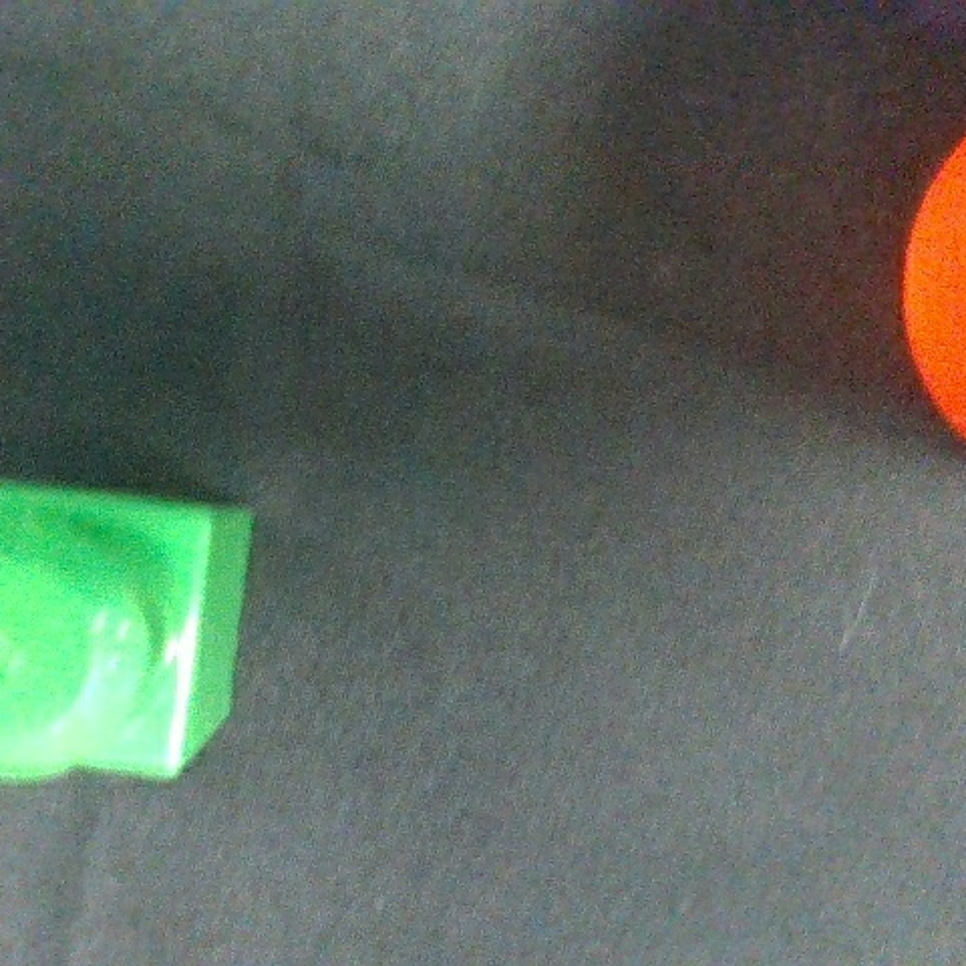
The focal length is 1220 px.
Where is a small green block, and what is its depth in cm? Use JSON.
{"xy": [65, 632], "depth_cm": 12.5}
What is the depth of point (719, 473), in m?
0.18
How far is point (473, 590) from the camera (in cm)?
18.2
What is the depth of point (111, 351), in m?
0.18
